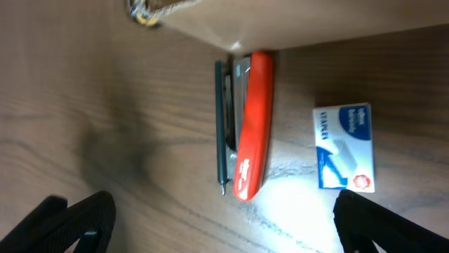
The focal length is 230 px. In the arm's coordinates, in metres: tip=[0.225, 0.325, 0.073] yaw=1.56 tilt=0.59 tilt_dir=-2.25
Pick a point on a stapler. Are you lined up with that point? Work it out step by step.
Stapler: at (243, 76)
Where the gripper would land: (275, 165)
Error right in the picture ≈ -0.018 m
Error up in the picture ≈ 0.063 m
Picture right, in the arm's axes = (cos(yaw), sin(yaw)) = (cos(1.56), sin(1.56)) = (0.011, 1.000)
Picture up, in the arm's axes = (-sin(yaw), cos(yaw)) = (-1.000, 0.011)
Move = error right × picture right + error up × picture up = -0.018 × (0.011, 1.000) + 0.063 × (-1.000, 0.011) = (-0.063, -0.017) m
Goal = tip + move = (0.225, 0.325) + (-0.063, -0.017) = (0.162, 0.308) m
Distance to move = √((-0.063)² + (-0.017)²) = 0.065 m
Lined up (within 0.02 m)? 0.065 ≥ 0.02, so no
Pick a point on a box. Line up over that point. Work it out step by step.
Box: at (344, 135)
Where the gripper would land: (275, 165)
Error right in the picture ≈ 0.045 m
Error up in the picture ≈ 0.025 m
Picture right, in the arm's axes = (cos(yaw), sin(yaw)) = (cos(1.56), sin(1.56)) = (0.011, 1.000)
Picture up, in the arm's axes = (-sin(yaw), cos(yaw)) = (-1.000, 0.011)
Move = error right × picture right + error up × picture up = 0.045 × (0.011, 1.000) + 0.025 × (-1.000, 0.011) = (-0.025, 0.045) m
Goal = tip + move = (0.225, 0.325) + (-0.025, 0.045) = (0.200, 0.370) m
Distance to move = √((-0.025)² + 0.045²) = 0.051 m
Already lined up (within 0.02 m)? 0.051 ≥ 0.02, so no
